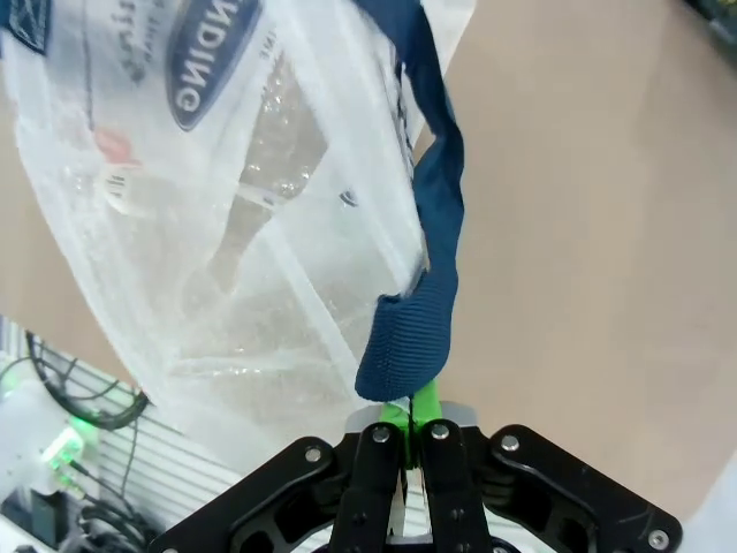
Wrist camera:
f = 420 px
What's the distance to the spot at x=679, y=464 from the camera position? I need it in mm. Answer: 340 mm from the camera.
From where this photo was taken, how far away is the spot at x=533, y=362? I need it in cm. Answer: I'd estimate 30.9 cm.
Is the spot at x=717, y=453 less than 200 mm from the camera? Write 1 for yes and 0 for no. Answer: 0
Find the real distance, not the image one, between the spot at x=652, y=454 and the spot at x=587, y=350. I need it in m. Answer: That's roughly 0.162 m.
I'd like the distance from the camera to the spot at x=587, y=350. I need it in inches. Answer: The camera is 12.1 in from the spot at x=587, y=350.
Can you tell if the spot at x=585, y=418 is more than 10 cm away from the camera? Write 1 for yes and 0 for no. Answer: 1
